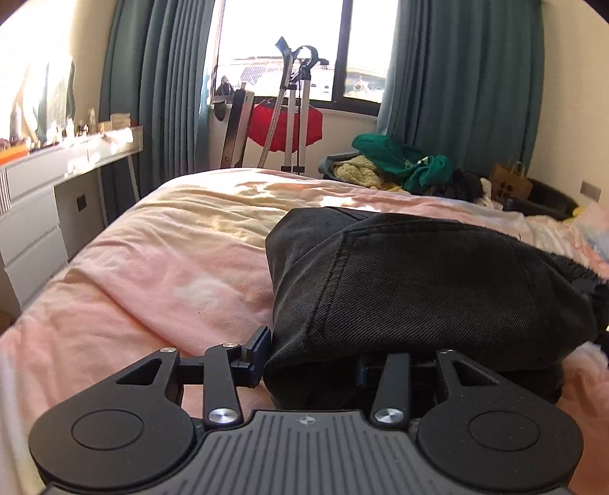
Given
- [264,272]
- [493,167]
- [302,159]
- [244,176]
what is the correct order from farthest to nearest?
[493,167]
[302,159]
[244,176]
[264,272]

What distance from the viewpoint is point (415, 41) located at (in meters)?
1.218

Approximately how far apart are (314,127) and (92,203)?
1.502 m

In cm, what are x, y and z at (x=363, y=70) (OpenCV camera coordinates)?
(36.5, -128.6, 152.7)

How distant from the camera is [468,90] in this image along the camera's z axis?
1361 millimetres

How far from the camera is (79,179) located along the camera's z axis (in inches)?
50.35

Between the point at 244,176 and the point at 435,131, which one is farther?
the point at 435,131

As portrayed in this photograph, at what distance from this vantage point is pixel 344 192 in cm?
60.7

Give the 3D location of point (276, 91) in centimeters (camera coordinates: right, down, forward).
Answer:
(-21.7, -117.2, 164.8)

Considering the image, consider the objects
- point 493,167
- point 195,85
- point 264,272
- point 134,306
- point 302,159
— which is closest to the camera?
point 134,306

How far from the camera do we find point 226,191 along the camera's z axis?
507mm

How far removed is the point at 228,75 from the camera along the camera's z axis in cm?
158.9

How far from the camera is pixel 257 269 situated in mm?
325

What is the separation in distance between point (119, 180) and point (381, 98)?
1835 millimetres

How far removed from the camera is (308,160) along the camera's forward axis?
166.4 centimetres

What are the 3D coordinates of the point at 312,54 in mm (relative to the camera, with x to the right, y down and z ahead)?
(15, -779, 837)

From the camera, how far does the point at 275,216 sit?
468mm

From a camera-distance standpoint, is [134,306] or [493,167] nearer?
[134,306]

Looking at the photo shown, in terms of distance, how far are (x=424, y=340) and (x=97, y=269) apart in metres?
0.352

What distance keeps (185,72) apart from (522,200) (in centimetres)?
200.2

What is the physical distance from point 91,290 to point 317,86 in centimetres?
183.7

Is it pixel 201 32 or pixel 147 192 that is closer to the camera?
pixel 201 32

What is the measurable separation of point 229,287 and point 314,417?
248 millimetres
